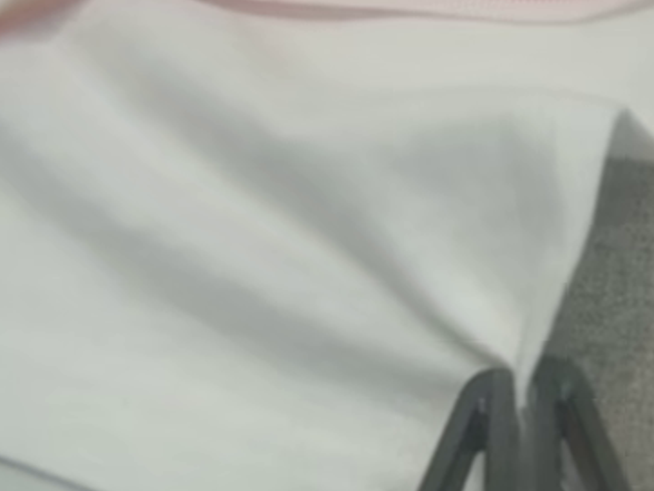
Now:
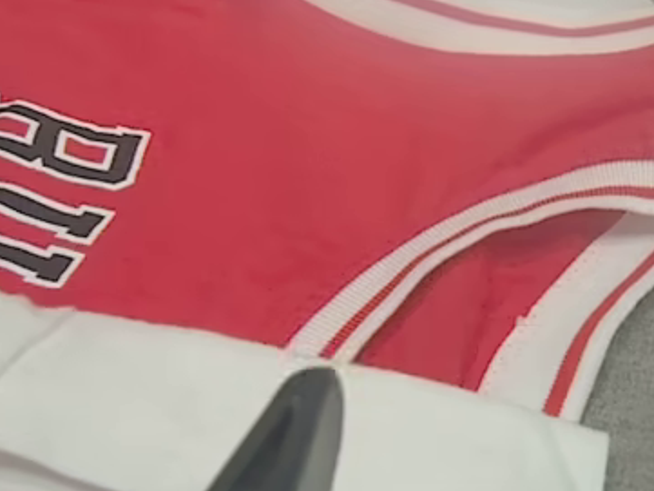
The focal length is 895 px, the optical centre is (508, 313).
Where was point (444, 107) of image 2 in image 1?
out of view
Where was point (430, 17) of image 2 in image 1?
out of view
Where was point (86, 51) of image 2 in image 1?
out of view
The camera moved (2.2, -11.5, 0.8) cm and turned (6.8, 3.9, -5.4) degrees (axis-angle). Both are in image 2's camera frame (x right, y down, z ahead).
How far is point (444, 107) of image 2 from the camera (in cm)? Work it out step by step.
In image 1: out of view, so can't triangulate
Estimated depth ~ 23.5 cm
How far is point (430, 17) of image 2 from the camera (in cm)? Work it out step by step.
In image 1: out of view, so can't triangulate
Estimated depth ~ 25.4 cm
